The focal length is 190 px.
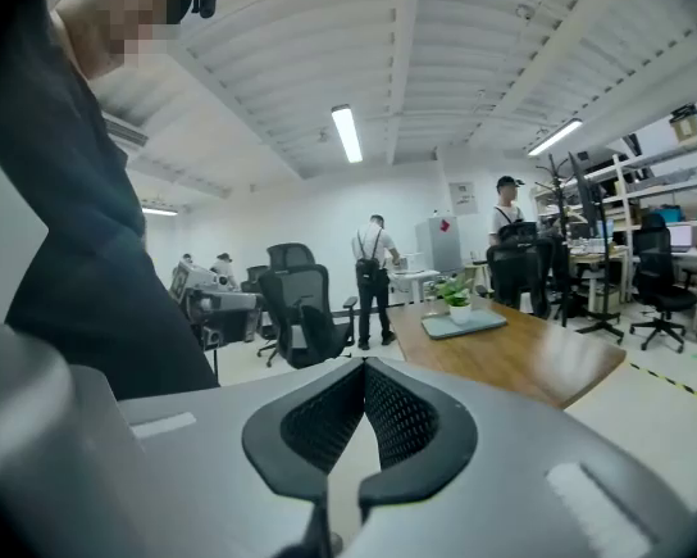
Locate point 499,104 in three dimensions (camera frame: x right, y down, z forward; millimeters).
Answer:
(1951, -2286, 1515)

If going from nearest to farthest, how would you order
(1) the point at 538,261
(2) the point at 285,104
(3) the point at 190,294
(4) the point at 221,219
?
(3) the point at 190,294
(1) the point at 538,261
(2) the point at 285,104
(4) the point at 221,219

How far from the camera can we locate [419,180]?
10.209ft

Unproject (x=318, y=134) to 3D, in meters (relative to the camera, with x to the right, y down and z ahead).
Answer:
(-0.464, -2.032, 2.316)

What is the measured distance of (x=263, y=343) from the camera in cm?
274.1

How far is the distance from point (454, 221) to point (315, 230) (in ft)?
7.79

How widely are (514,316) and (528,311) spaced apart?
67.2 centimetres

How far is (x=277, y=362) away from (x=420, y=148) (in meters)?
4.05

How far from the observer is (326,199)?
3394 mm

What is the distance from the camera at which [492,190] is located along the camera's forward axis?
273.6cm

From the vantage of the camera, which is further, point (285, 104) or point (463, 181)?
point (463, 181)

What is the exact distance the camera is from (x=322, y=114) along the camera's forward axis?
1928 mm

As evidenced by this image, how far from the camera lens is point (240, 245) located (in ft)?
12.18

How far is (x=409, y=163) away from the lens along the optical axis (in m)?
3.11

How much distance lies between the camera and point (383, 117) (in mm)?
1890

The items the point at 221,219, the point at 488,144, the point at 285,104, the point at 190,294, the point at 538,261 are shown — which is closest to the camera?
the point at 190,294

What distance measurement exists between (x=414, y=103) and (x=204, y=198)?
4432 millimetres

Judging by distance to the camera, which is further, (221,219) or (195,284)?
(221,219)

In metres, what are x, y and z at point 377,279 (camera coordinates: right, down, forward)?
(0.316, 0.002, 2.109)

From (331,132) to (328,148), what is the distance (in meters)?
0.41

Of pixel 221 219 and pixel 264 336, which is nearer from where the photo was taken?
pixel 264 336

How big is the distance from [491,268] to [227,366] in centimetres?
291.0

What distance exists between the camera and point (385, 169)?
10.449 ft
